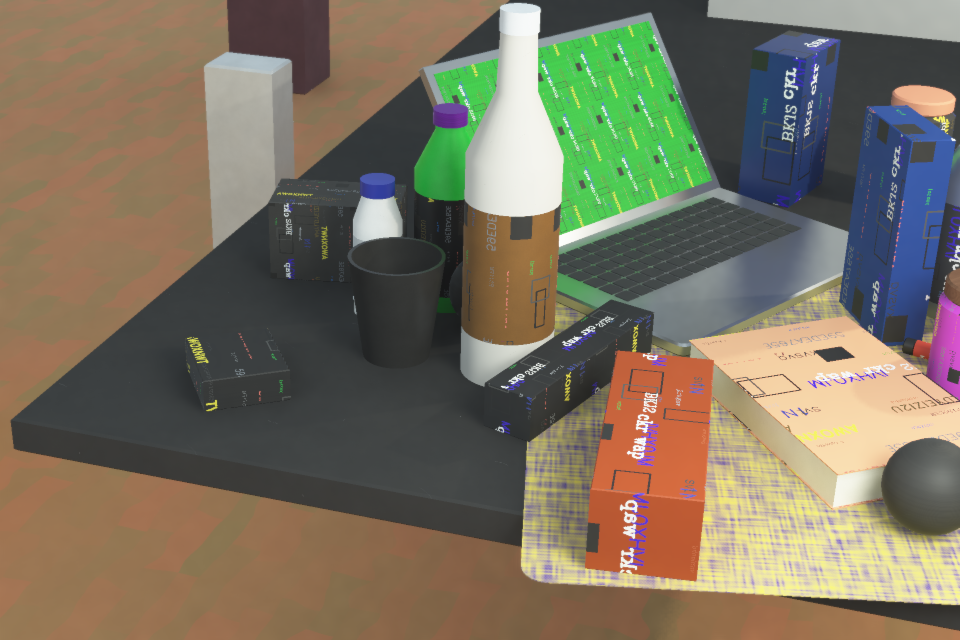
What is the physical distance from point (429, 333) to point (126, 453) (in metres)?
0.266

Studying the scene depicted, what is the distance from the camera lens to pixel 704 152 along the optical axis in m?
1.644

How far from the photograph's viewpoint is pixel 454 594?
206.6 centimetres

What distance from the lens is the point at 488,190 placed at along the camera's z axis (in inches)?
46.46

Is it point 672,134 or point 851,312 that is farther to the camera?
point 672,134

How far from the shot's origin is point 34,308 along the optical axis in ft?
9.258

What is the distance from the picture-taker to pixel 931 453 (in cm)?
104.6

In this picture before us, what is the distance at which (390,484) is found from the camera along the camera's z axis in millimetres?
1116

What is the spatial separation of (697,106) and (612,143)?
409mm

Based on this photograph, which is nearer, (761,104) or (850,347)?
(850,347)

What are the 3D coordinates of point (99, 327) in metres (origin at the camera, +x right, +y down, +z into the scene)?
(-0.676, 0.013, 2.759)

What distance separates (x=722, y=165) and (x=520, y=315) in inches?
23.68

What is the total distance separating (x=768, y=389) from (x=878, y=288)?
198 millimetres

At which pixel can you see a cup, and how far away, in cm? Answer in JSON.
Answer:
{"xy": [396, 298], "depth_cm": 124.1}

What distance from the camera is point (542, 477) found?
1.128m

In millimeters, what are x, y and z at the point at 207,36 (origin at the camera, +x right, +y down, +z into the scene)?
(-788, -819, 4486)

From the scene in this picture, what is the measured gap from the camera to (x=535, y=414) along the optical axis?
1169mm

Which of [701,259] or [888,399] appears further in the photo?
[701,259]
